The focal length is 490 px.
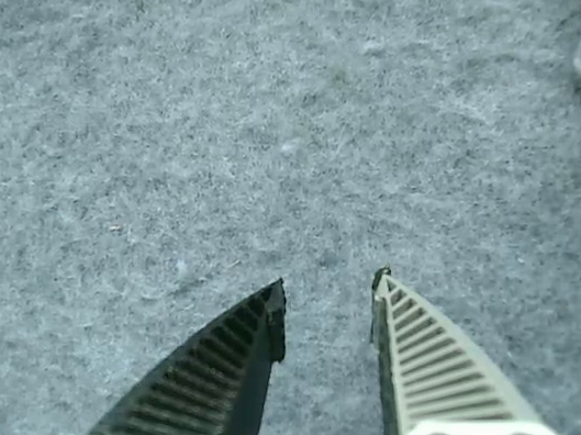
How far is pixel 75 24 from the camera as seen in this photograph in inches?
6.79

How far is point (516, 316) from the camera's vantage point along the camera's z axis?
0.131 metres

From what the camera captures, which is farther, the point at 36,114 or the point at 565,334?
the point at 36,114

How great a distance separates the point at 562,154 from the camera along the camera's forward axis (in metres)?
0.132

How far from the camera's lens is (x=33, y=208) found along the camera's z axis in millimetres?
172

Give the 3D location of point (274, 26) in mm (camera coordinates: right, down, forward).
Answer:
(-5, -59, 155)

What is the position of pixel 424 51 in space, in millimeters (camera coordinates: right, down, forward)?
(39, -48, 143)

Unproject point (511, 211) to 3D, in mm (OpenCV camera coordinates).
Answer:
(60, -2, 134)

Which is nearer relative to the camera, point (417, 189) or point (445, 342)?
point (445, 342)

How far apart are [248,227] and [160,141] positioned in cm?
4.1

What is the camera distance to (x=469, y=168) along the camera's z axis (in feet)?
0.451

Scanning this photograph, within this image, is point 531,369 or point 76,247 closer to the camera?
point 531,369

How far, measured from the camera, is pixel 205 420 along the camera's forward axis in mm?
85

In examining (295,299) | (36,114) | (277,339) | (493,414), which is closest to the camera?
(493,414)

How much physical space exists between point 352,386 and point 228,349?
5.3 centimetres

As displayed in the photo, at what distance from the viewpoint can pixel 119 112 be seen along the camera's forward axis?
0.166m

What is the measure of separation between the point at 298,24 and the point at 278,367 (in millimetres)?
104

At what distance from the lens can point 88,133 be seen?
16.9 centimetres

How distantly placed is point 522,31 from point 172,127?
0.107 meters

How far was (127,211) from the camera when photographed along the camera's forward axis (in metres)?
0.163

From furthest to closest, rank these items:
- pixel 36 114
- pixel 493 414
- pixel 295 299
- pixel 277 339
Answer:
1. pixel 36 114
2. pixel 295 299
3. pixel 277 339
4. pixel 493 414

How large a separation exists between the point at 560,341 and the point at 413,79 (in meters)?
0.082

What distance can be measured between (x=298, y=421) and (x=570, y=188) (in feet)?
0.327
